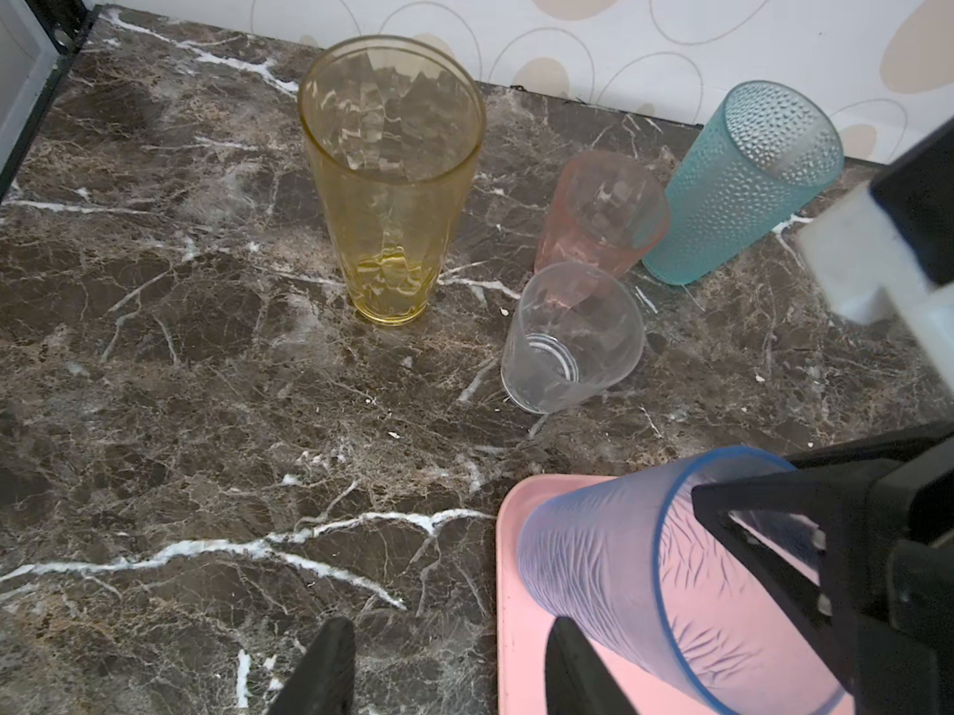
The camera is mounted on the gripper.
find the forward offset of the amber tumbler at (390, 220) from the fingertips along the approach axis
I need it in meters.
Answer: 0.160 meters
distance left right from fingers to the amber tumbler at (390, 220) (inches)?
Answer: 1.0 inches left
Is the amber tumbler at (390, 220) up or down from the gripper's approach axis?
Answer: up
